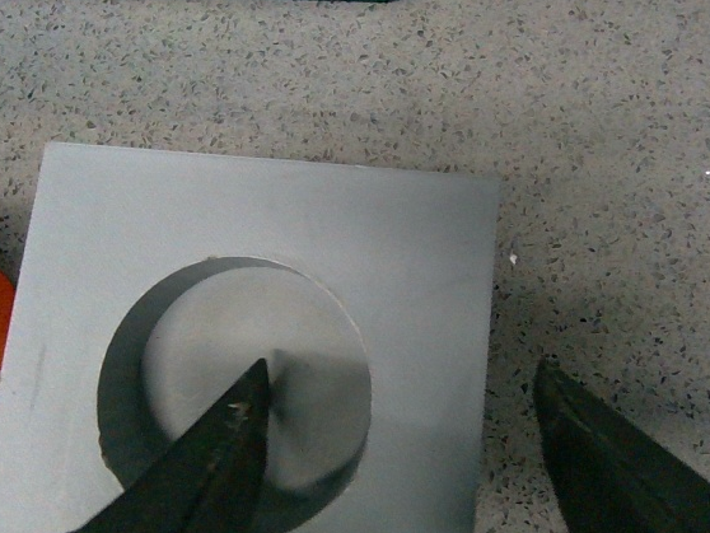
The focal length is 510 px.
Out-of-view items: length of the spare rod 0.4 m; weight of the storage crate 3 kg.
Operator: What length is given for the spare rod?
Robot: The spare rod's length is given as 0.4 m.
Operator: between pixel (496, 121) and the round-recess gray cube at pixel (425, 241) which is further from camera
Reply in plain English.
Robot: In terms of distance to the camera, between pixel (496, 121) and the round-recess gray cube at pixel (425, 241) the larger belongs to pixel (496, 121).
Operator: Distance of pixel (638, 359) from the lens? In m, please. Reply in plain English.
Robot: Pixel (638, 359) sits 0.17 metres from the camera.
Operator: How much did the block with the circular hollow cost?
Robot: Can't tell from the photo.
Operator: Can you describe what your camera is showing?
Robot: A gray, square-edged block with a round recess sits on a speckled surface, with two dark gripper fingers reaching in from the bottom and a bit of something orange at the left edge.
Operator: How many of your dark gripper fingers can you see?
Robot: Two.
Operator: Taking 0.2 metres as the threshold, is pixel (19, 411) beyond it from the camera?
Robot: No
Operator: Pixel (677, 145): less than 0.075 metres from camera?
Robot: No
